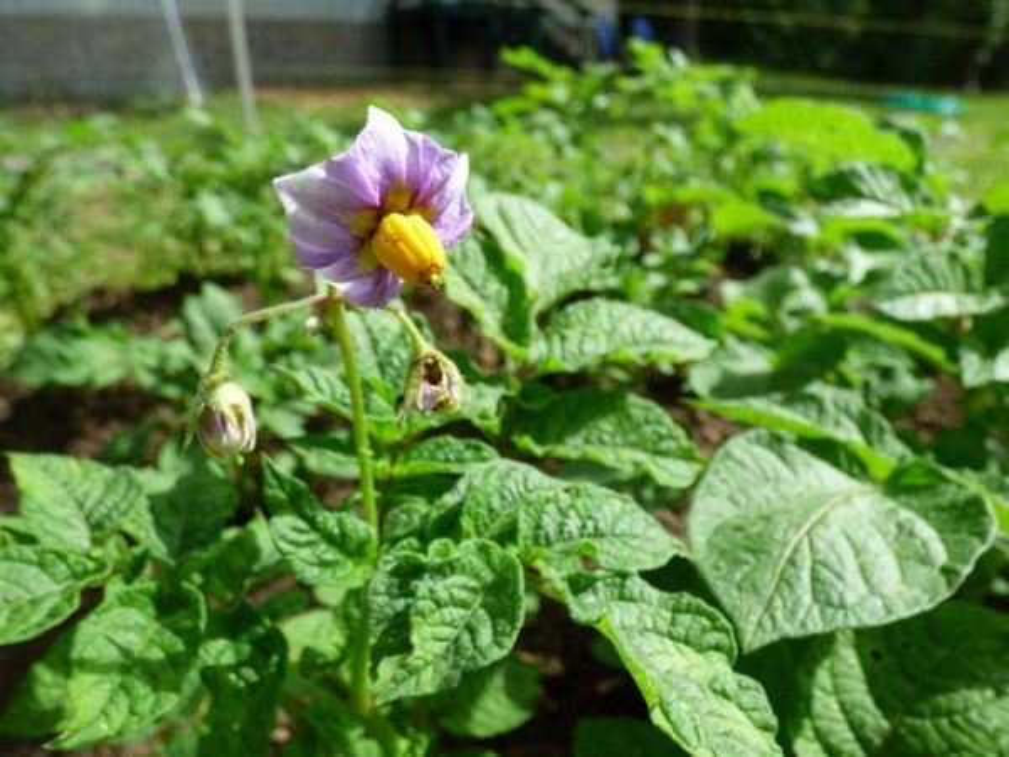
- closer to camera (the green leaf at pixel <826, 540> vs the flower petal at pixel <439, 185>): flower petal
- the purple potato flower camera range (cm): 20
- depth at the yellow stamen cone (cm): 20
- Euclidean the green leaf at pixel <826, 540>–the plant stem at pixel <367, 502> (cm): 8
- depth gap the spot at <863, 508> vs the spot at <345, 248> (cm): 6
